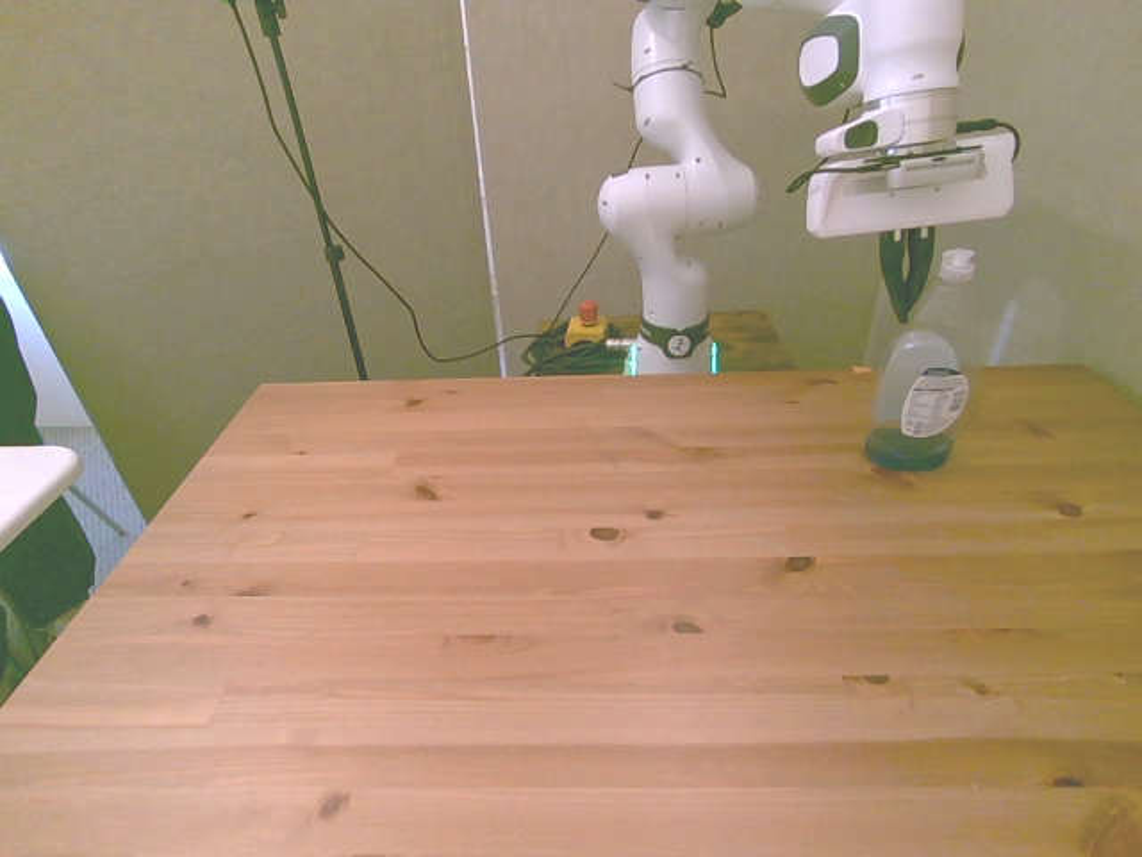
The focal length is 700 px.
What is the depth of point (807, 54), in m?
0.74
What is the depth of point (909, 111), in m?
0.66
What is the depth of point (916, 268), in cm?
72.8
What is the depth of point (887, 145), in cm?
67.2
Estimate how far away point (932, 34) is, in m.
0.63
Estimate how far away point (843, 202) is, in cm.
70.6
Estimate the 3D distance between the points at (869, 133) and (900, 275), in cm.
14.9
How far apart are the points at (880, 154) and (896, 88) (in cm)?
5.8
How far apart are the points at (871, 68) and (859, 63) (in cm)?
1.4
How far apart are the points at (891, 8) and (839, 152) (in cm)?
12.8
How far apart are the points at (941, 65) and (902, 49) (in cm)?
3.9
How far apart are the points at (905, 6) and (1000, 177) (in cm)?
18.9
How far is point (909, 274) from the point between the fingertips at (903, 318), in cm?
4.8
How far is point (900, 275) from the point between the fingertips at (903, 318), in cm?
5.0
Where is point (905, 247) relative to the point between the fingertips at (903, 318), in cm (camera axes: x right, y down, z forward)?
-1.4, -6.8, -3.3
